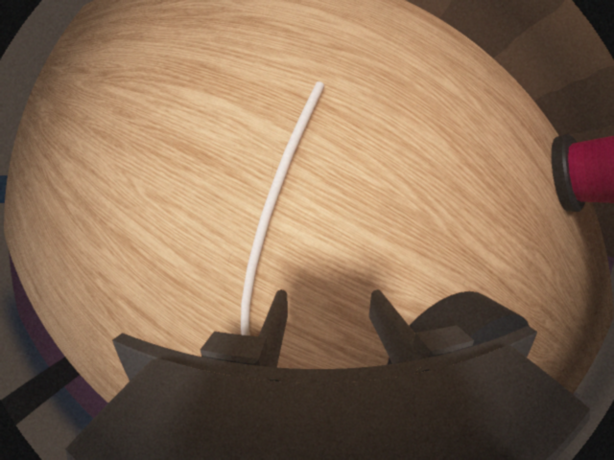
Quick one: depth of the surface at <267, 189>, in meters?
It's about 0.132 m away.
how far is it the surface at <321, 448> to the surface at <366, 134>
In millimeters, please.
It's about 145 mm.
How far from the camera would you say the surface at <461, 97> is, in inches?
I'd estimate 4.7 in.
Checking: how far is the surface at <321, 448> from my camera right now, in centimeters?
I'd say 2.1 cm.
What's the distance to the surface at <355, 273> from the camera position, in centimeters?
Its depth is about 13.5 cm.
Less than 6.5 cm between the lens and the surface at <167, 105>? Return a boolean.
False
